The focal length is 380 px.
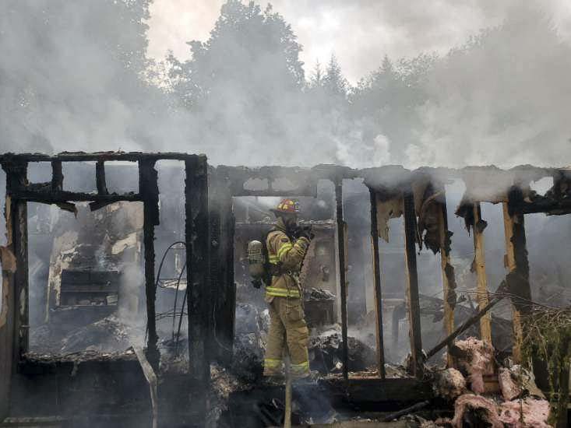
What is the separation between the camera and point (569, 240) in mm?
13720

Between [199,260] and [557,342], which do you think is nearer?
[557,342]

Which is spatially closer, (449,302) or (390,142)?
(449,302)

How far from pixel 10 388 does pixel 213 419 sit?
2.72 metres

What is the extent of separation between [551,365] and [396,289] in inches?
666

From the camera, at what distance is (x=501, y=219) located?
20417 millimetres

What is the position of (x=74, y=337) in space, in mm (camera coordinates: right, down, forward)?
(-6011, 3516, 10815)

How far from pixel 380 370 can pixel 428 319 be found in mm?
4582

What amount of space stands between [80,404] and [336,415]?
349 centimetres

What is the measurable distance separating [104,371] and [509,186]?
20.8ft

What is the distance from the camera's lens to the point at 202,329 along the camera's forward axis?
16.9 ft

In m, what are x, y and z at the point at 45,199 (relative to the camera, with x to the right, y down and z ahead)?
(-3.25, -0.20, 5.15)

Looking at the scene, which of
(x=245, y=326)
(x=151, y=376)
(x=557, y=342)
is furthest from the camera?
(x=245, y=326)

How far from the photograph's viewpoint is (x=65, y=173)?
52.1 feet

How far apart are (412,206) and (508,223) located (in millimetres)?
1452

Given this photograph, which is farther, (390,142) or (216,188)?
(390,142)

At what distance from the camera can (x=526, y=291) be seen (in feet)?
17.9

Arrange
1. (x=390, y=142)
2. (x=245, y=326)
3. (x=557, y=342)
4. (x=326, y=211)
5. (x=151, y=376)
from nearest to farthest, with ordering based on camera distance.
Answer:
(x=557, y=342), (x=151, y=376), (x=245, y=326), (x=326, y=211), (x=390, y=142)

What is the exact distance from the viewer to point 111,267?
42.2 ft

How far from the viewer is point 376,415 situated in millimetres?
5122

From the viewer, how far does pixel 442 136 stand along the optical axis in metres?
27.2

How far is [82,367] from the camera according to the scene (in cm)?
522

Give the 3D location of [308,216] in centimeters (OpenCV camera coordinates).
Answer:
(106, 13, 1784)
